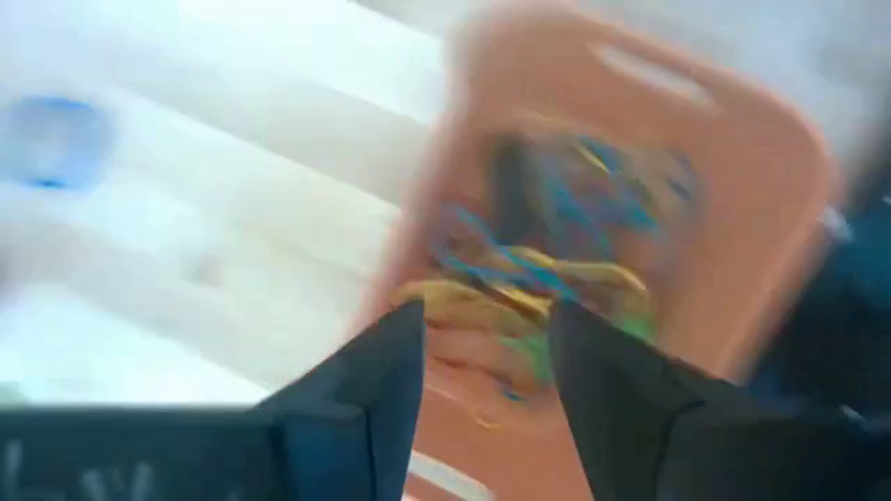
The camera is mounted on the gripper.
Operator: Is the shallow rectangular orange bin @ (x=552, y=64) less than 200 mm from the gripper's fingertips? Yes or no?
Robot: yes
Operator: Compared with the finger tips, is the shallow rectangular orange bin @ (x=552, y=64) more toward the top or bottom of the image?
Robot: top
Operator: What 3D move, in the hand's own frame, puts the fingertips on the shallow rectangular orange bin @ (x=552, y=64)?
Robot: right by 36 mm / up by 61 mm / forward by 122 mm
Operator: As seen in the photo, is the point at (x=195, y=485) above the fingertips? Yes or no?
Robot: no
